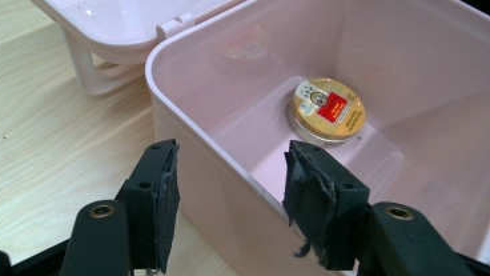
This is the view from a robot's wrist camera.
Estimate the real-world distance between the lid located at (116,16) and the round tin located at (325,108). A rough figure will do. 195mm
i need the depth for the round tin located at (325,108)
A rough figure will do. 269mm
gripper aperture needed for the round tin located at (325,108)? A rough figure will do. 67mm
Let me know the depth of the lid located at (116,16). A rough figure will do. 203mm
